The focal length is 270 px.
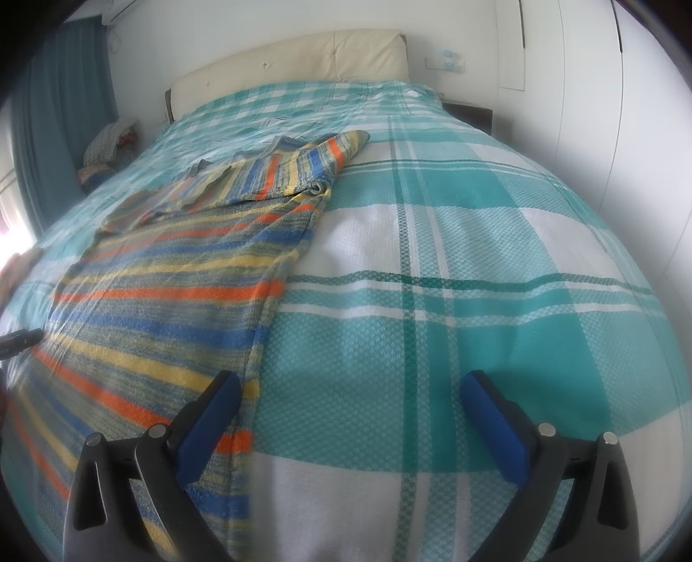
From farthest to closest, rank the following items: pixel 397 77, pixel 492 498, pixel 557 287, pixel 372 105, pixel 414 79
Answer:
pixel 414 79 > pixel 397 77 > pixel 372 105 > pixel 557 287 > pixel 492 498

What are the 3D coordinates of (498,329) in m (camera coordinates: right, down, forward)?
(0.067, 0.015, 0.107)

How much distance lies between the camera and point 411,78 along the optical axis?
4.000 feet

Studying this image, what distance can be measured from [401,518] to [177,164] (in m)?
0.794

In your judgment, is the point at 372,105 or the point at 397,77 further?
the point at 397,77

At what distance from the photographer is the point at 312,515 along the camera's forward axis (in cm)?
6.5

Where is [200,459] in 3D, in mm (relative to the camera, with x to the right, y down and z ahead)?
(-46, 50, 61)

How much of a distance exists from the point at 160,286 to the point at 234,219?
0.088 meters

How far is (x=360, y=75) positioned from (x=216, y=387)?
1619mm

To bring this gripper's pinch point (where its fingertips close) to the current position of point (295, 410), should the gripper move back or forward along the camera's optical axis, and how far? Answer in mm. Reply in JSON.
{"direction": "back", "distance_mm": 36}

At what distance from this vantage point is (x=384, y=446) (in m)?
0.080

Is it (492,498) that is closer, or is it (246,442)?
(492,498)

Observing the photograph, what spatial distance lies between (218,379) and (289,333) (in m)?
0.040

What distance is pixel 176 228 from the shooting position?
0.217m

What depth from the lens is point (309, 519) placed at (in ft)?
0.209

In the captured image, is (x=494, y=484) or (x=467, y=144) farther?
(x=467, y=144)

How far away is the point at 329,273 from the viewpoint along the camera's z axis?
0.144 meters

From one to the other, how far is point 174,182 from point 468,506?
52.7 cm

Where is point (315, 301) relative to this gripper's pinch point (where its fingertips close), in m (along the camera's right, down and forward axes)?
(-0.018, -0.034, 0.001)

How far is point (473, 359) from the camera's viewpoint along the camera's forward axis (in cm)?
9.9

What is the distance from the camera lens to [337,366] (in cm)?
10.4

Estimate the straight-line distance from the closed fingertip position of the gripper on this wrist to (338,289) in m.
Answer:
0.041

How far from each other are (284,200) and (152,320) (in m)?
0.143

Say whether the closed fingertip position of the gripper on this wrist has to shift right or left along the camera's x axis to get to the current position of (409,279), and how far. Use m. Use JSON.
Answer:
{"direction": "right", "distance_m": 0.029}

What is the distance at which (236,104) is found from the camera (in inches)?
43.36

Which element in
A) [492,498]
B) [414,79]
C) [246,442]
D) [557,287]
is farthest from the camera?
[414,79]

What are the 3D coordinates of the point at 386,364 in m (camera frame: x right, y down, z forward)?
(0.014, 0.027, 0.102)
